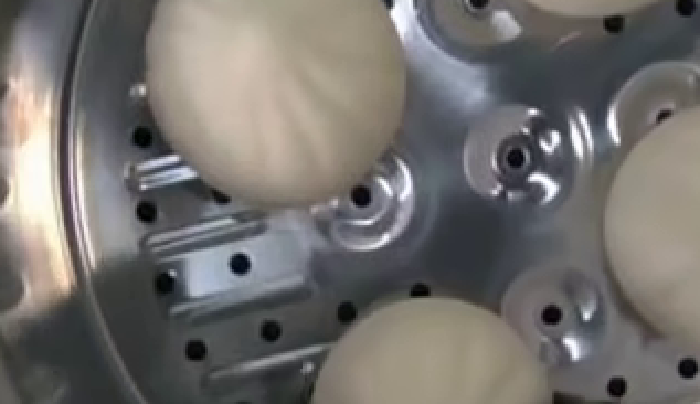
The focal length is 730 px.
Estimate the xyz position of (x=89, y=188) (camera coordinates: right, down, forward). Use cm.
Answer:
(-7.7, -0.3, 22.6)

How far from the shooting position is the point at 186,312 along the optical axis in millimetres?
225

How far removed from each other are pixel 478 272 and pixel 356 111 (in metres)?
0.066

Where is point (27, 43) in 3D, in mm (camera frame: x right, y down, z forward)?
(-86, -42, 208)

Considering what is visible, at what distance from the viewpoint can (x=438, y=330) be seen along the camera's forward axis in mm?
229

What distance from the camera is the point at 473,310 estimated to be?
23.5cm

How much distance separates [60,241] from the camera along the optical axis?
8.49 inches

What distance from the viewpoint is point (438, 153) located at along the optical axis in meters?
0.224

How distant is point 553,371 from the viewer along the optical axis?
0.215 m

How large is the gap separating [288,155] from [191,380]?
8.2 centimetres

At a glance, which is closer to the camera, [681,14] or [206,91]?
[206,91]

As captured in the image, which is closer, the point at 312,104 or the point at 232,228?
the point at 312,104

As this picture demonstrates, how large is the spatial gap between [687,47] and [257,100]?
0.132 metres

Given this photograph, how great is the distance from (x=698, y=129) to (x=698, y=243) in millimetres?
32

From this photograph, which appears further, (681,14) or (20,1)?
(681,14)

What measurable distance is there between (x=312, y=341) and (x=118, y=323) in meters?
0.057

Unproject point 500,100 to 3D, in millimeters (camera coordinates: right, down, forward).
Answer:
(46, -31, 223)

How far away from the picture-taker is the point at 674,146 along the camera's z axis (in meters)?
0.200

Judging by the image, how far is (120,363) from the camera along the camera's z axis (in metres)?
0.219

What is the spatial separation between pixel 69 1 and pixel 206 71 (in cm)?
6.3

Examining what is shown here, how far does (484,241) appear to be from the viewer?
8.68 inches
